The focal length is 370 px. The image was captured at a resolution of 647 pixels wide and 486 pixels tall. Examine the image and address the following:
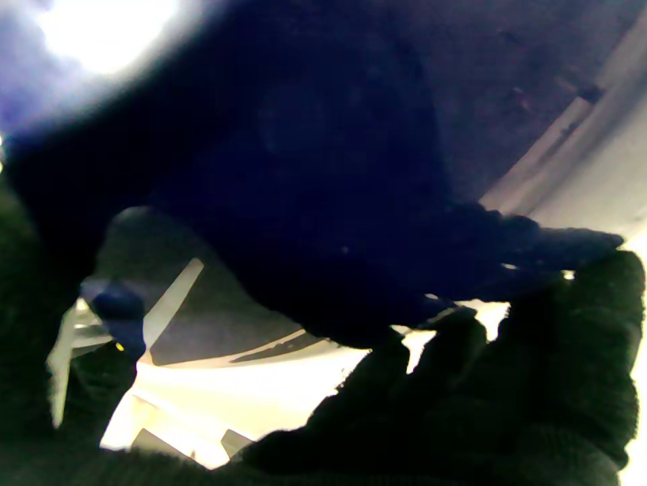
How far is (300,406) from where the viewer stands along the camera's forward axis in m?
0.351

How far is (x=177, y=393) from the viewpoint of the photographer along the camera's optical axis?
0.532m

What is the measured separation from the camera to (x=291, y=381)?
31.4cm

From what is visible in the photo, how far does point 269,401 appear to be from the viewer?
0.381 m

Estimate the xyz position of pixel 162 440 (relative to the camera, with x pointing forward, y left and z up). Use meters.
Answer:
(0.630, 0.280, -0.341)

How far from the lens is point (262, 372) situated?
0.330m

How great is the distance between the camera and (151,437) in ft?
2.092

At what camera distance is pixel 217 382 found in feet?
1.347

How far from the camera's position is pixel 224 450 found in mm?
593

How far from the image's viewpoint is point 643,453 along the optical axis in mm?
188
